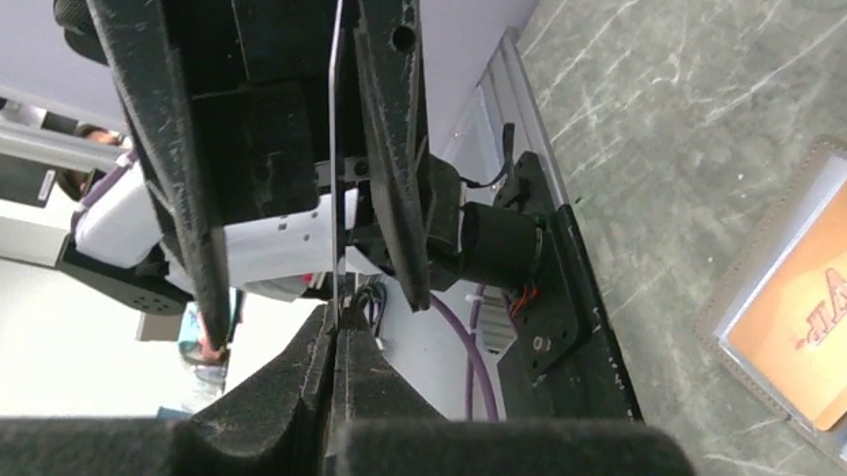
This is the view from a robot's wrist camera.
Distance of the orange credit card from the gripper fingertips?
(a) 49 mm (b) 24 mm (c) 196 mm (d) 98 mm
(c) 196 mm
